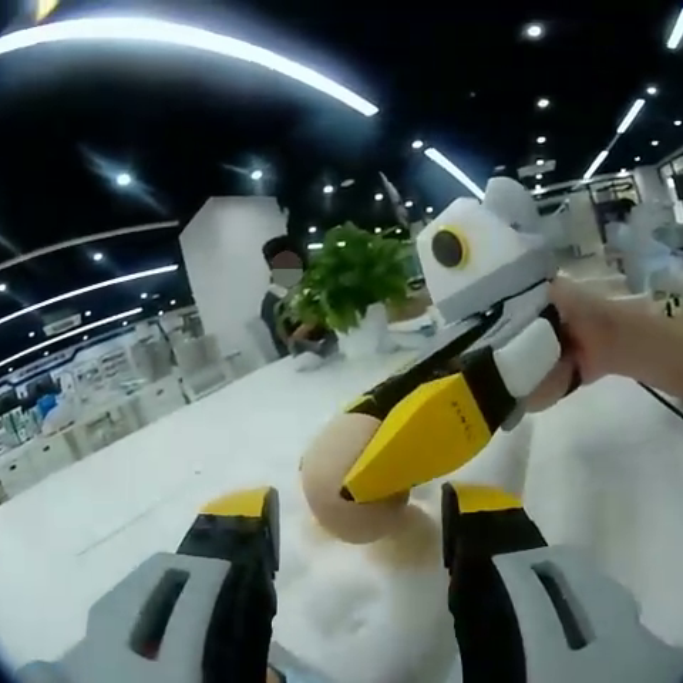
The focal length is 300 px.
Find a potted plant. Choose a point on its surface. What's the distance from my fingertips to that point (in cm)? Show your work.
Where the fingertips would meet: at (347, 462), depth: about 12.4 cm
Potted plant: at (356, 276), depth: about 66.1 cm
Ahead = object depth - fingertip depth = 66.1 - 12.4 = 53.7 cm
Right of the fingertips: about 0.9 cm
Down from the fingertips: about -20.6 cm
Distance = sqrt(ahead^2 + right^2 + down^2) = sqrt(53.7^2 + 0.9^2 + (-20.6)^2) = 57.5 cm
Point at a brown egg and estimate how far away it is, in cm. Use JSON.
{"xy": [359, 522], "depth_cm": 9.4}
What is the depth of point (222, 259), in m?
3.082
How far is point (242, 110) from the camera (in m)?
2.066
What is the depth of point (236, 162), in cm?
283.9
